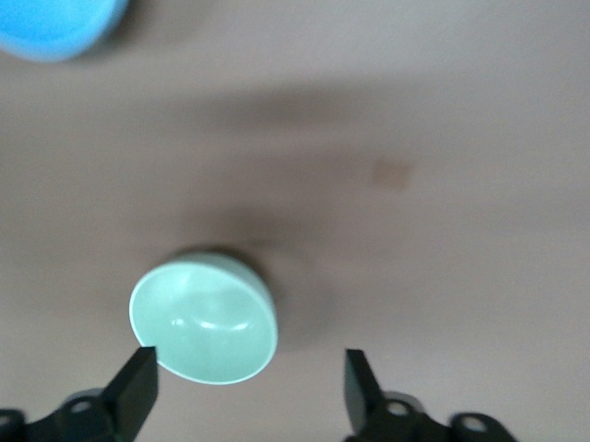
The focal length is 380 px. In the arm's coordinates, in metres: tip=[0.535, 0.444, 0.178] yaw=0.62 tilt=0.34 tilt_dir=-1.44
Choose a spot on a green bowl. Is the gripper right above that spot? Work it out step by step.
Green bowl: pixel (205, 319)
Spot straight below the gripper: (299, 208)
Gap right in the image ~ -0.083 m
Gap up in the image ~ -0.106 m
Image right, in the arm's axes = (cos(yaw), sin(yaw)) = (cos(0.62), sin(0.62)) = (0.814, 0.581)
Image up, in the arm's axes = (-sin(yaw), cos(yaw)) = (-0.581, 0.814)
Move = gap right * image right + gap up * image up = -0.083 * (0.814, 0.581) + (-0.106) * (-0.581, 0.814) = (-0.006, -0.135) m
New position = tip + move = (0.535, 0.444) + (-0.006, -0.135) = (0.529, 0.309) m
Distance to move = sqrt((-0.006)**2 + (-0.135)**2) = 0.135 m
Lined up (within 0.02 m)? 0.135 >= 0.02, so no
